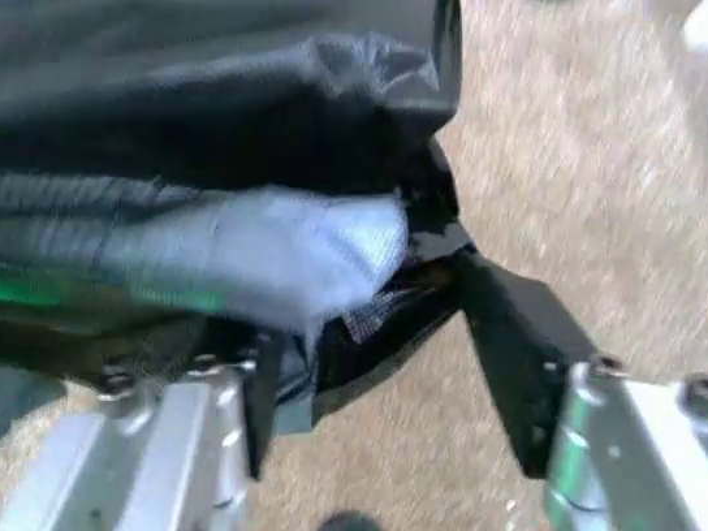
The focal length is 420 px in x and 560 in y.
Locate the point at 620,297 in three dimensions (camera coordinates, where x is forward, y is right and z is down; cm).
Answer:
(37.8, 22.9, 2.1)

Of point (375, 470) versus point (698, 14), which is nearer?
point (375, 470)

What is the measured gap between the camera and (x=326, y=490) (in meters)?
0.32

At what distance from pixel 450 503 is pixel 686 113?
0.37 meters

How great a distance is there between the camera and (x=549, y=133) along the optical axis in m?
0.43

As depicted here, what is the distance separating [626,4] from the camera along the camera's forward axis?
47.4 cm

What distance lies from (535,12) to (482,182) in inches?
6.96

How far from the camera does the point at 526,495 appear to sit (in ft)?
1.04

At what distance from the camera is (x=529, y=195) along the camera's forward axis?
0.41 metres

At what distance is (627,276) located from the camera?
0.38 metres

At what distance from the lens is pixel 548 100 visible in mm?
438

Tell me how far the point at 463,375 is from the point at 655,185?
237 millimetres

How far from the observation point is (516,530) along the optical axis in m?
0.31

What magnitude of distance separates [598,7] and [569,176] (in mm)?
169

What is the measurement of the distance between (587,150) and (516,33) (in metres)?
0.12

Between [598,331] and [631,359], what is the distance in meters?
0.03

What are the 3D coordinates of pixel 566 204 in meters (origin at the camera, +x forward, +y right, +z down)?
(0.404, 0.196, -0.042)

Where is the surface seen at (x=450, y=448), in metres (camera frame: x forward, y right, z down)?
(0.328, 0.074, 0.105)

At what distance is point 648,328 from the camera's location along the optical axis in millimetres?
369

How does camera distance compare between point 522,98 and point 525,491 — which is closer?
point 525,491
